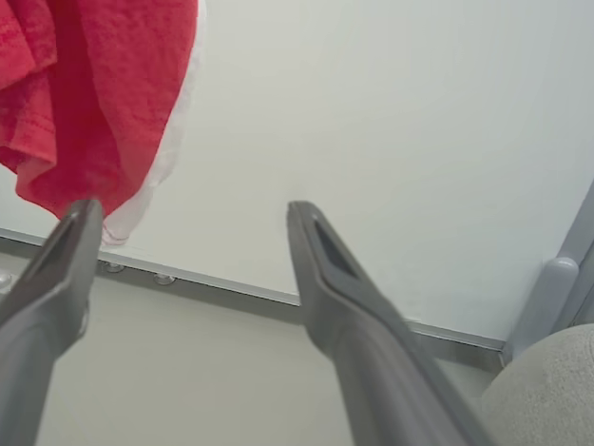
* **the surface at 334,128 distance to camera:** 59.7 cm.
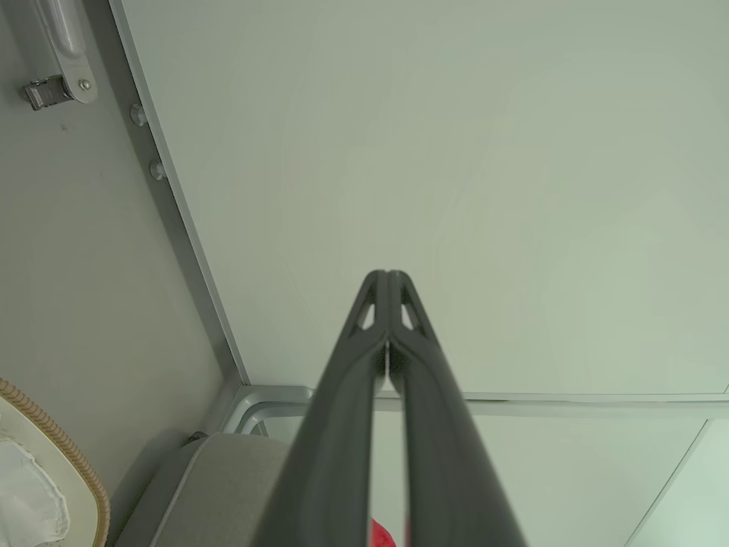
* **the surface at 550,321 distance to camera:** 70.8 cm.
